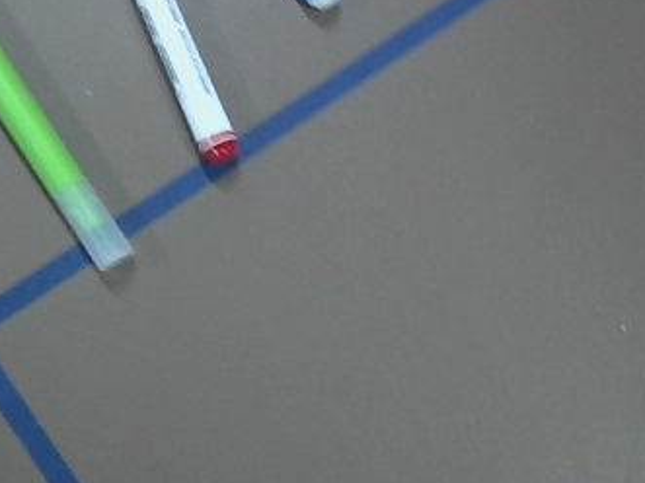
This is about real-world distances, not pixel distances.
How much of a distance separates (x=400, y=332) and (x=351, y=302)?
0.077 ft

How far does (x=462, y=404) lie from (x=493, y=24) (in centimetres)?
16.6

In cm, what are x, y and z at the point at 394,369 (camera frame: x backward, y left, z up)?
(-37.2, -3.0, -5.3)

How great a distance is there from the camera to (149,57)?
380 millimetres

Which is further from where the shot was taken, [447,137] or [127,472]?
[447,137]

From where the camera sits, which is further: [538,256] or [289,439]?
[538,256]

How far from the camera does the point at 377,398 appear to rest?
36.8 cm

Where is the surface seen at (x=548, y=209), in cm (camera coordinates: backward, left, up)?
(-39.3, -9.7, 1.4)

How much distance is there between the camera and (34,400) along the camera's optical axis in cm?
34.8

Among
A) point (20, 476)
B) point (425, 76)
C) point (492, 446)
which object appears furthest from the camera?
point (425, 76)

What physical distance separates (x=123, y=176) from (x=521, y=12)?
18.9 centimetres

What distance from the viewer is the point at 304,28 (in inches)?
15.42

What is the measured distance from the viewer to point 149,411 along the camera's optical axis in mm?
354

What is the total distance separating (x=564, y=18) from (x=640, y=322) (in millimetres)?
138

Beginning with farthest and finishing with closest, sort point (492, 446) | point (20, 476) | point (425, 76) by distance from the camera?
1. point (425, 76)
2. point (492, 446)
3. point (20, 476)

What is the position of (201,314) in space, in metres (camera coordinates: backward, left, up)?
(-0.364, 0.049, -0.030)

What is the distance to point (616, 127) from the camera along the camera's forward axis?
1.327 ft

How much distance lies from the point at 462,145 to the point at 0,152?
0.19 metres

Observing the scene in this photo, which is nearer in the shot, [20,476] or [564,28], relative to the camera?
[20,476]

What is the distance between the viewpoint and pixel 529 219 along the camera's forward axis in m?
0.39

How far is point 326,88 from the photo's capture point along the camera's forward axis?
38.8cm

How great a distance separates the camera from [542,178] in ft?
1.30

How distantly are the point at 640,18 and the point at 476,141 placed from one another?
0.319 ft
